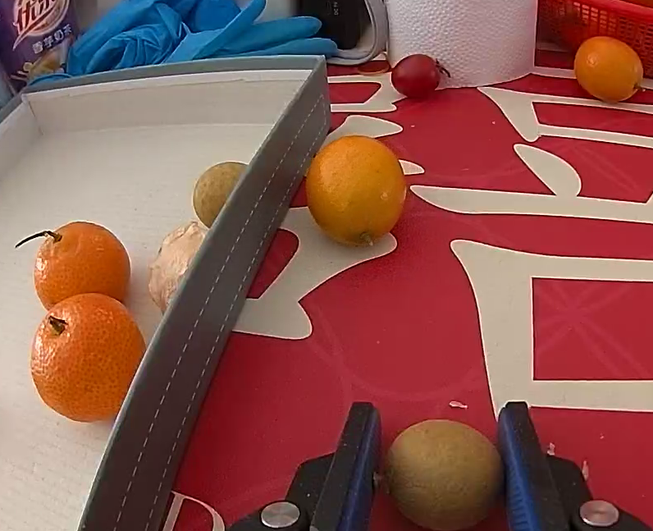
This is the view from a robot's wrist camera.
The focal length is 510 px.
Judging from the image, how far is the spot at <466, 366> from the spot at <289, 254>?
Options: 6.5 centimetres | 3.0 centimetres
6.5 centimetres
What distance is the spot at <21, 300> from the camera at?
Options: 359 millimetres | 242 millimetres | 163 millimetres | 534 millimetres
163 millimetres
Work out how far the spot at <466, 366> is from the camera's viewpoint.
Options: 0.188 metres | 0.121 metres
0.121 metres
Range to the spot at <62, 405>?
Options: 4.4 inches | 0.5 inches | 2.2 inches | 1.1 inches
4.4 inches
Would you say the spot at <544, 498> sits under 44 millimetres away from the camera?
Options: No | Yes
No
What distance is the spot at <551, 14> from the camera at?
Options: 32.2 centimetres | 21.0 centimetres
21.0 centimetres
